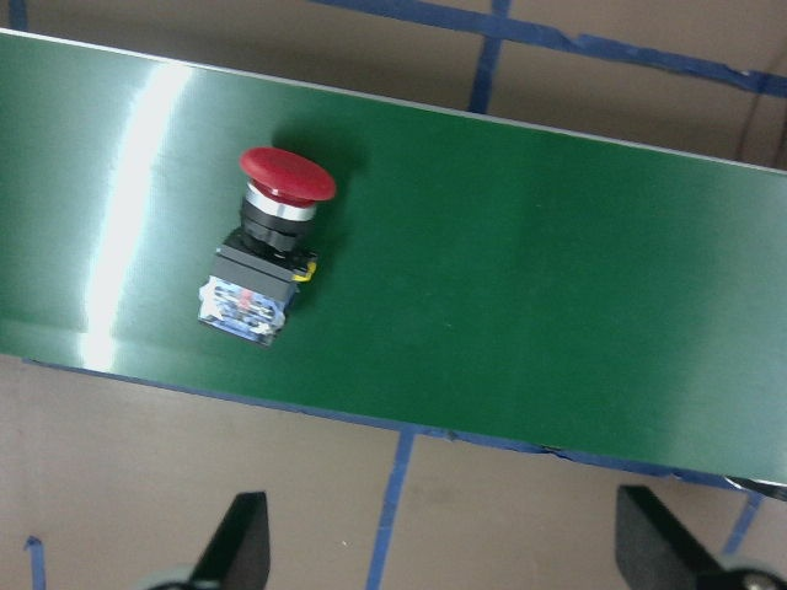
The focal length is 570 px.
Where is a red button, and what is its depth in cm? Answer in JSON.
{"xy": [290, 178], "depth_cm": 22.6}
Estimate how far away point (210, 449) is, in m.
0.38
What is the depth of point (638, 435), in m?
0.28
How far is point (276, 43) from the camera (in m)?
0.29
